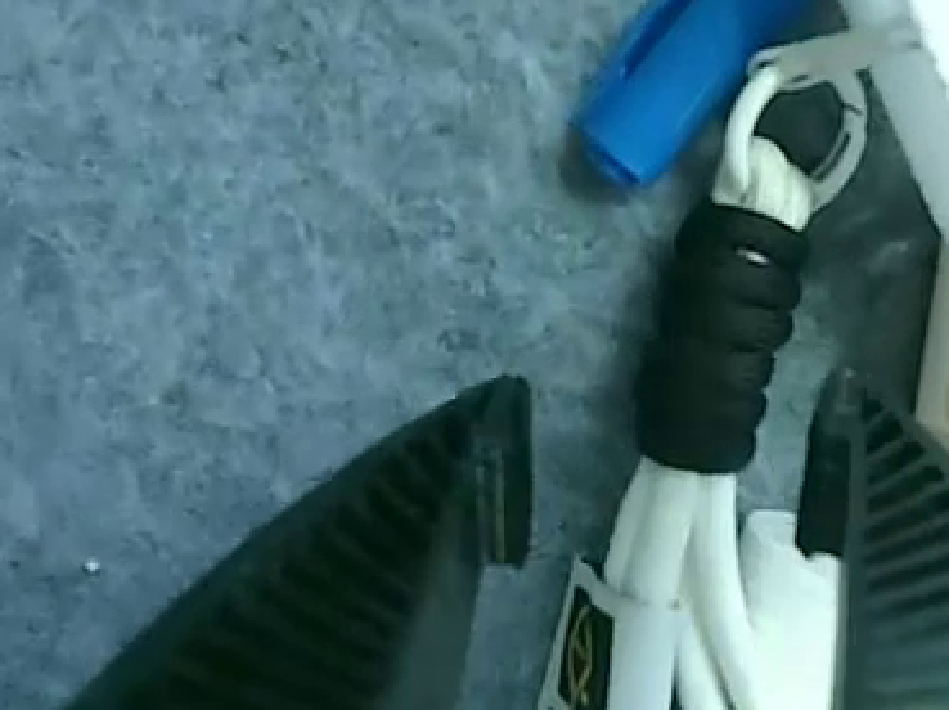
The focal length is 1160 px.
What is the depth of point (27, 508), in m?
0.161
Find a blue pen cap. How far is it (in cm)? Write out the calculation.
Pixel: (729, 1)
Opposite edges: (651, 1), (741, 78)
Span in pixels = √((741 − 651)² + (78 − 1)²) = 118 px
Actual span ≈ 1.6 cm
Distance from the camera = focal length × actual span / span in pixels = 1160 × 1.6 / 118 = 15.7 cm
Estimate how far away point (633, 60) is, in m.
0.157
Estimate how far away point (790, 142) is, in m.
0.160
